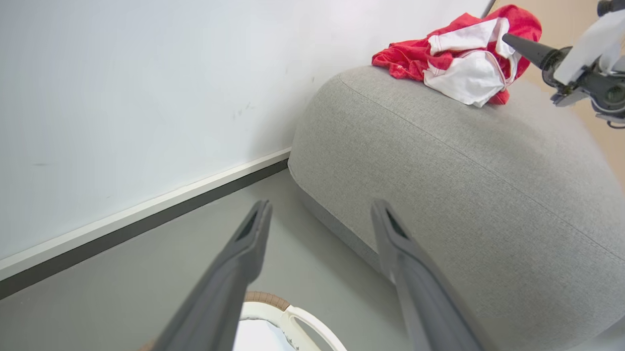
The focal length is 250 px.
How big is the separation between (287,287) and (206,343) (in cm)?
44.2

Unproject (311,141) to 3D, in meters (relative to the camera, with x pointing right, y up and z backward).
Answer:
(-0.001, 0.062, -0.456)

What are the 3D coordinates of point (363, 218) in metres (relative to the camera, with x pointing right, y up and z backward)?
(0.089, -0.076, -0.429)

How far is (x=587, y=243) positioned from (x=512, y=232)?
8.1 cm

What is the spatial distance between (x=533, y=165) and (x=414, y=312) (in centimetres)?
36.9

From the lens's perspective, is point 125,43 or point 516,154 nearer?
point 125,43

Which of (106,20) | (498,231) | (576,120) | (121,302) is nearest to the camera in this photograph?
(106,20)

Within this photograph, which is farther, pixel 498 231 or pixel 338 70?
pixel 338 70

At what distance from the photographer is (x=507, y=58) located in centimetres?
37.7

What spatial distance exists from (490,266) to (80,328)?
578 mm

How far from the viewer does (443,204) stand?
1.095 feet

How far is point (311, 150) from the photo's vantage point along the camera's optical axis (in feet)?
1.51

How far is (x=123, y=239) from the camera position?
43.3cm

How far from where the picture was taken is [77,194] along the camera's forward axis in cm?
33.9

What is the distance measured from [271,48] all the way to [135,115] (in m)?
0.25

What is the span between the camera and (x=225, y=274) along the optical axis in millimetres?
71

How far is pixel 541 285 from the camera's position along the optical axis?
28.5 cm

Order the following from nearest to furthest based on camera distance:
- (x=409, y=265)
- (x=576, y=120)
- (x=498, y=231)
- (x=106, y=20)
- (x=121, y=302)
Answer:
(x=409, y=265) < (x=106, y=20) < (x=498, y=231) < (x=121, y=302) < (x=576, y=120)

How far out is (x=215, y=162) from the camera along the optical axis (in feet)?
1.67

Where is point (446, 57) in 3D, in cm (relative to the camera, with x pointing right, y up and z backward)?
(20.8, 18.3, -38.2)

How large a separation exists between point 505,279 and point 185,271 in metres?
0.50

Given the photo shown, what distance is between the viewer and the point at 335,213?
0.47m

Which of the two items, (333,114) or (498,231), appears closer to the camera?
(498,231)
